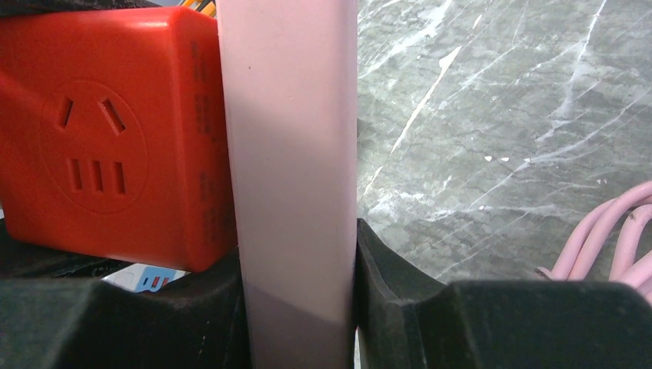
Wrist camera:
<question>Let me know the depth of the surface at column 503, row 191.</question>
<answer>I'd estimate 22.2 cm.</answer>
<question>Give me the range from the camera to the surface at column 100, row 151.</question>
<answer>The depth is 7.0 cm.</answer>
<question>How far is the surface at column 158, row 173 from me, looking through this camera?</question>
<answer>That's 6.9 cm.</answer>
